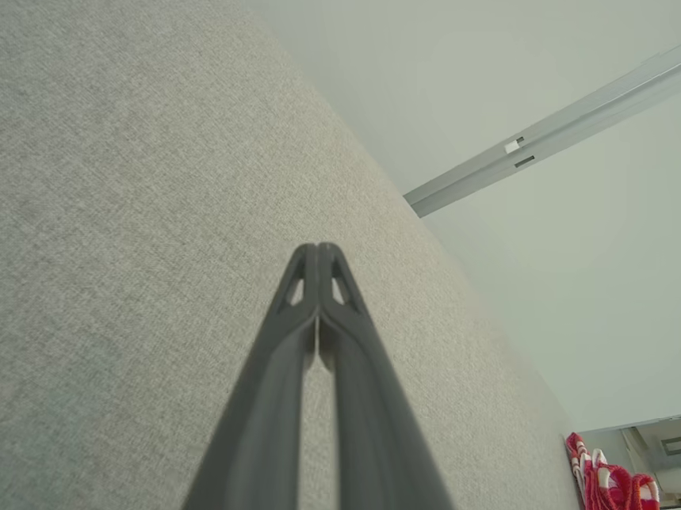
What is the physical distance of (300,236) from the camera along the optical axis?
249 mm

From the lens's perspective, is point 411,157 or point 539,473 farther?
point 411,157

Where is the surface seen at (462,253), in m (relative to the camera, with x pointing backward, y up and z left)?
(-0.894, 0.006, -0.273)

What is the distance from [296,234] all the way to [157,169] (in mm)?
96

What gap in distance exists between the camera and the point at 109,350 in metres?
0.136

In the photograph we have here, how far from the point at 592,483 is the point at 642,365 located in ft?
2.366

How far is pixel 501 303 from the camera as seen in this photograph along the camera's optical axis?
97.6 cm

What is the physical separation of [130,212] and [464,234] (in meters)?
0.788

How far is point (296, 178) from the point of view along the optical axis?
0.273 m

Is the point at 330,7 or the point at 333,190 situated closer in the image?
the point at 333,190

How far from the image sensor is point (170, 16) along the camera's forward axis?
9.34 inches

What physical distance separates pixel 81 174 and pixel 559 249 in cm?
91.0

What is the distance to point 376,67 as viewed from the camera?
0.648m

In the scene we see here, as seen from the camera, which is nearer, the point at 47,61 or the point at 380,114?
the point at 47,61

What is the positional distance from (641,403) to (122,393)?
4.740ft

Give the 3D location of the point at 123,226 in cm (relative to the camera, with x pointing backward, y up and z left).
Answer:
(-15.5, 1.2, 9.2)

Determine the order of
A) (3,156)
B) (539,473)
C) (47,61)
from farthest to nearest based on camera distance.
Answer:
(539,473), (47,61), (3,156)

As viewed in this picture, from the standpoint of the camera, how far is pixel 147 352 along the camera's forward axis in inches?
5.79

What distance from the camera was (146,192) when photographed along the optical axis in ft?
0.558

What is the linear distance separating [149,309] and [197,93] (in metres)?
0.142

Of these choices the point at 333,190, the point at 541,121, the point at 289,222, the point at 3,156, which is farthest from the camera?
the point at 541,121

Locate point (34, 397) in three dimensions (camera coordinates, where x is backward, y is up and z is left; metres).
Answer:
(-0.115, -0.046, 0.098)

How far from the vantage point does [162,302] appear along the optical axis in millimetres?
159
